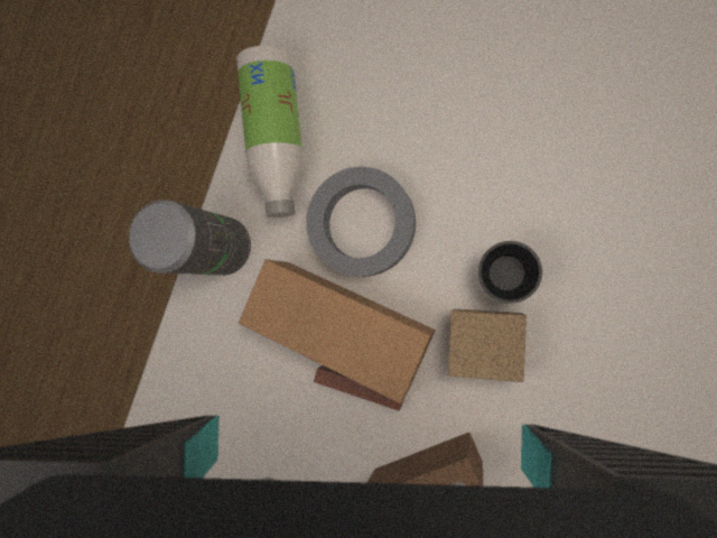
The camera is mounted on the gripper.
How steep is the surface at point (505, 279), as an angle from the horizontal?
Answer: ~0 deg
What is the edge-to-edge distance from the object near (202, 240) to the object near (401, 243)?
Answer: ~72 mm
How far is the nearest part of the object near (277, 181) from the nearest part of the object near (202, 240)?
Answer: ~36 mm
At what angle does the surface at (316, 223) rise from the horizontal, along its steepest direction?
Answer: ~0 deg
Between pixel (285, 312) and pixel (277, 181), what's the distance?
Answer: ~133 mm
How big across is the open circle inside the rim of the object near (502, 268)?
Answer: ~52 mm
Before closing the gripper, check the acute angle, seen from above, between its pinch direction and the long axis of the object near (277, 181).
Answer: ~82 deg
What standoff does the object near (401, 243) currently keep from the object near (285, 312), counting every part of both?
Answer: ~15 mm
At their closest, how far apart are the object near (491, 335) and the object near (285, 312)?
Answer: ~17 mm
